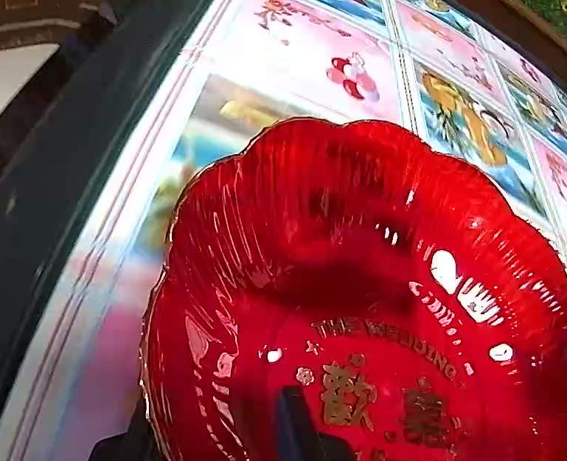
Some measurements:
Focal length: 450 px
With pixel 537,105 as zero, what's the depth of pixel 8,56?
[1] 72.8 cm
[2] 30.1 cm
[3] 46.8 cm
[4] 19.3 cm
1
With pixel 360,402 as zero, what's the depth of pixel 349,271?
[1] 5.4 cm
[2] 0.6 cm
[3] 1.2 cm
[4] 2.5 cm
4
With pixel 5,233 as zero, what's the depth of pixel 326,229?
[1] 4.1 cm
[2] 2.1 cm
1
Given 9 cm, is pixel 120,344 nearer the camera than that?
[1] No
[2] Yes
1
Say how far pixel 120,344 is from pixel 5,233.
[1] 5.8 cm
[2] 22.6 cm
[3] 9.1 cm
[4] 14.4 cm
1
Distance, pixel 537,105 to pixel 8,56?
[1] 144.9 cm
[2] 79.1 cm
1
